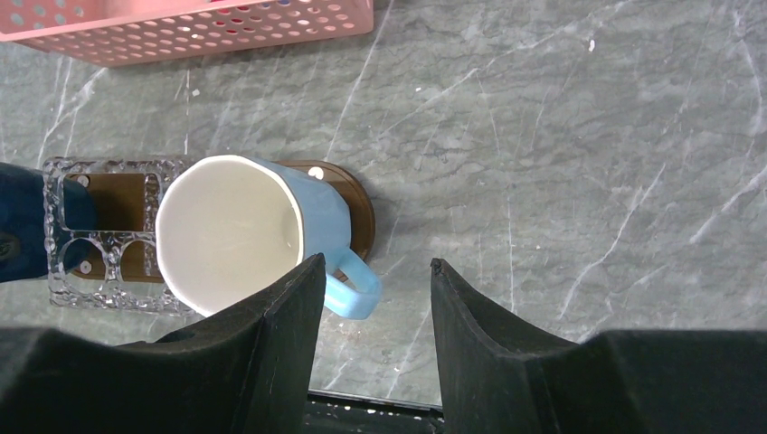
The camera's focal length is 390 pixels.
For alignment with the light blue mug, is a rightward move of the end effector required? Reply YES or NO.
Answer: NO
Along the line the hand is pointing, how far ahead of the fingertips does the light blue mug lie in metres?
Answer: It's 0.081m.
